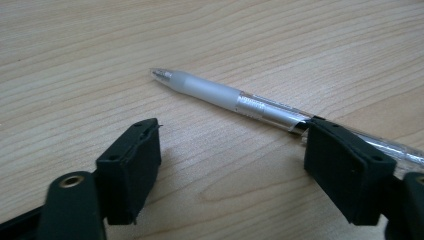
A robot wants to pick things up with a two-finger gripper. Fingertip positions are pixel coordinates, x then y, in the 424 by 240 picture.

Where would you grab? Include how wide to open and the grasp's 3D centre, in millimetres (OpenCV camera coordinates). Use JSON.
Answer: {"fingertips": [[203, 140], [246, 66]], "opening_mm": 56, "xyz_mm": [8, -11, 122]}

